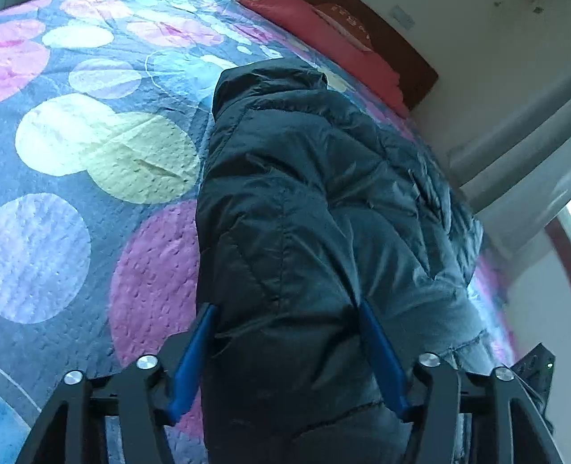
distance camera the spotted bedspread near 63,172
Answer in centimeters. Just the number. 12.3
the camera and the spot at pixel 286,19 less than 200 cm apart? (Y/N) Y.
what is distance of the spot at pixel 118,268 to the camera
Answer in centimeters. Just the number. 12.7
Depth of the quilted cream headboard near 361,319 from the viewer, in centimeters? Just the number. Can't see any quilted cream headboard.
